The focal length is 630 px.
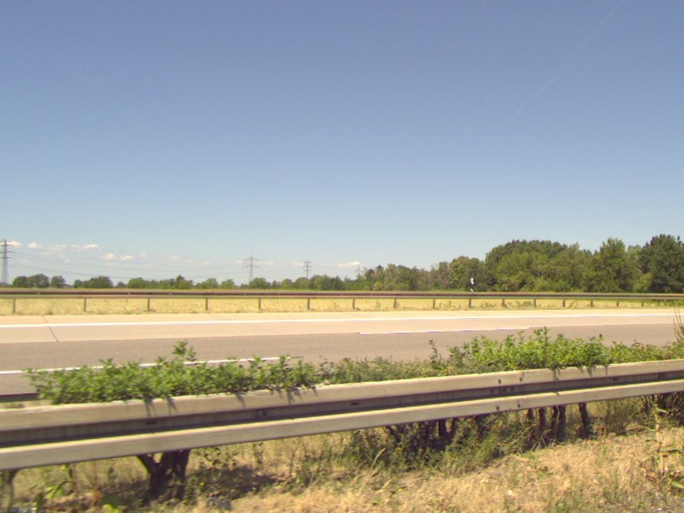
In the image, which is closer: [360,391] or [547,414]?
[360,391]

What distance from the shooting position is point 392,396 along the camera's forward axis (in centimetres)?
439

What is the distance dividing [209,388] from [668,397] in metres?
4.77

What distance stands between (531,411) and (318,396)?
8.05 ft

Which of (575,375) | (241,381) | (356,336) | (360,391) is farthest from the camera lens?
(356,336)

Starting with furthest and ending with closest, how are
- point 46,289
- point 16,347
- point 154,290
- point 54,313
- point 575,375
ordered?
point 154,290 → point 46,289 → point 54,313 → point 16,347 → point 575,375

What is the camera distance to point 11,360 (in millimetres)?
9880

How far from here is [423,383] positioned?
4.42 metres

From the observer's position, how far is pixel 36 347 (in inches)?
449

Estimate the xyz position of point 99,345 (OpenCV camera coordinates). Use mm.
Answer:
(-4538, 1604, 11975)

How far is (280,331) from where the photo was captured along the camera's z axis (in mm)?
14768

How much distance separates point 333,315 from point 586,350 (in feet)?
49.0

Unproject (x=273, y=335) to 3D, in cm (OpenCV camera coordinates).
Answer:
(-155, 172, 1423)

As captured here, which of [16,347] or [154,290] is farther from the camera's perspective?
[154,290]

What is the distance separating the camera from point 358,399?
13.9ft

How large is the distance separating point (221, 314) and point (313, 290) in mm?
5565

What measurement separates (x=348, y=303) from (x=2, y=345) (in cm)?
1530

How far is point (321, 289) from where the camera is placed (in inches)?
962

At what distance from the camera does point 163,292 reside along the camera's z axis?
2159 centimetres

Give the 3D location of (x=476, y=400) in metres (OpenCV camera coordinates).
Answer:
(1.01, 1.04, 4.68)

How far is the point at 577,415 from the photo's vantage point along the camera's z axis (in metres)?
6.23

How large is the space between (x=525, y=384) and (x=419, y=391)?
3.49 feet

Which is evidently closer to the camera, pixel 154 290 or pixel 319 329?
pixel 319 329
